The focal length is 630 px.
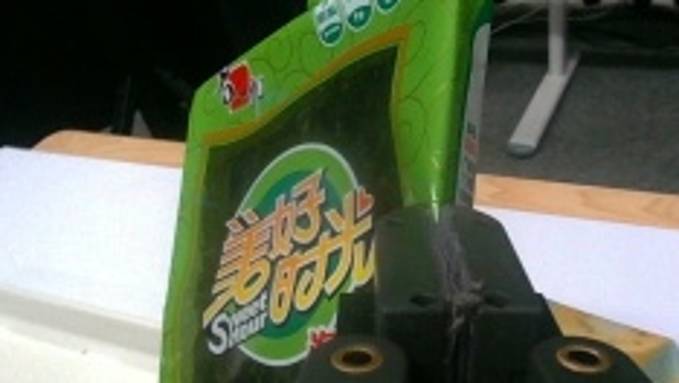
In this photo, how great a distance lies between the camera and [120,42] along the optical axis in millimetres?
1623

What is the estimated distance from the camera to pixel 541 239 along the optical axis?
0.45 m

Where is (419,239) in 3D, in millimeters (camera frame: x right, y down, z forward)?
(12, 7, 93)

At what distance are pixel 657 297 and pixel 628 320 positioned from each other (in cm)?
2.7

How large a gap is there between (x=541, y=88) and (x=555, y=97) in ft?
0.19

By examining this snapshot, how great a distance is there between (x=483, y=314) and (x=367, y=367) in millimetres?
16

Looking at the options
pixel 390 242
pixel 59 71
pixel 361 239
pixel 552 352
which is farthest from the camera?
pixel 59 71

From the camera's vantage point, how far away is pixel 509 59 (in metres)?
1.94

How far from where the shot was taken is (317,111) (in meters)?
0.14

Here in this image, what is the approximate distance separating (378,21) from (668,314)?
33.3 centimetres

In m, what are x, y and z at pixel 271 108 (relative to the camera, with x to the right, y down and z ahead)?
(-0.017, -0.020, 0.161)

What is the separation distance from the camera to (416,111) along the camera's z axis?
0.359 feet

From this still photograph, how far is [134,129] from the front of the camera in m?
1.76

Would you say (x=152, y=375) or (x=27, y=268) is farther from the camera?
(x=27, y=268)

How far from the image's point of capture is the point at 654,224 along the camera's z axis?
0.45 metres

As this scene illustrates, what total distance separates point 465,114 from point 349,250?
3.4 cm

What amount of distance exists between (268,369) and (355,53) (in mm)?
70

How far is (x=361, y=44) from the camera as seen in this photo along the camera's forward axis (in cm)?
12.9

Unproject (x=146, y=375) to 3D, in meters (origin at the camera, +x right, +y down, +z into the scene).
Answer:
(-0.130, 0.125, 0.425)

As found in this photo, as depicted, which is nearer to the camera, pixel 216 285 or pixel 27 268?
pixel 216 285

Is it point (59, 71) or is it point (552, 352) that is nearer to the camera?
point (552, 352)

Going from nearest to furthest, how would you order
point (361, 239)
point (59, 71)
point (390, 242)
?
point (390, 242), point (361, 239), point (59, 71)

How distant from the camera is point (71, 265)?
0.54 m
